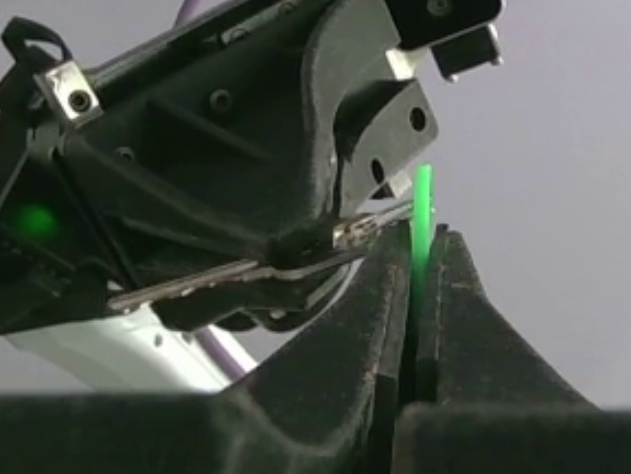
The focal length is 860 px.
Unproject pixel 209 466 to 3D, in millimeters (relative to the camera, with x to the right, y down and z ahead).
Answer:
(-4, 10, 40)

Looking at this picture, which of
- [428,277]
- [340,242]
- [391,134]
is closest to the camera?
[428,277]

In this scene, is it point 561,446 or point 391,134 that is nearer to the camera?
point 561,446

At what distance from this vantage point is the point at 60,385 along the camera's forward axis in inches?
36.27

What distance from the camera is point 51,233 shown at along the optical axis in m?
0.335

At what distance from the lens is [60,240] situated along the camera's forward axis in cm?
33.6

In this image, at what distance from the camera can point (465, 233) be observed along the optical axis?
2.736 ft

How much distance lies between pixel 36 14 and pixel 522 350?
0.847 metres

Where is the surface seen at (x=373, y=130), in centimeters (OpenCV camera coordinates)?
(1.7, -3.0, 24.3)

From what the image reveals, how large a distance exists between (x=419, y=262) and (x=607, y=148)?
0.740m

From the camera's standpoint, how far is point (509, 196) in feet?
2.705

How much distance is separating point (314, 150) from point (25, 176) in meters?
0.178

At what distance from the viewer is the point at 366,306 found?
0.107m

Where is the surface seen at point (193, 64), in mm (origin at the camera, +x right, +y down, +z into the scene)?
(-33, -47, 241)

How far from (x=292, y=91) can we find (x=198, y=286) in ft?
0.200

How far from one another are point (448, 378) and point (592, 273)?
0.787 metres

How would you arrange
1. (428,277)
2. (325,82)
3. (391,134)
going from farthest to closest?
(391,134) > (325,82) > (428,277)

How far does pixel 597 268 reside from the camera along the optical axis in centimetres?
82.5

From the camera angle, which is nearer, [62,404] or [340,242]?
[62,404]

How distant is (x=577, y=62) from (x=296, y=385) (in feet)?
2.570

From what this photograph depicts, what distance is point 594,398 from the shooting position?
0.843 m

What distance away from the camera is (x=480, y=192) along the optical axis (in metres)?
0.827
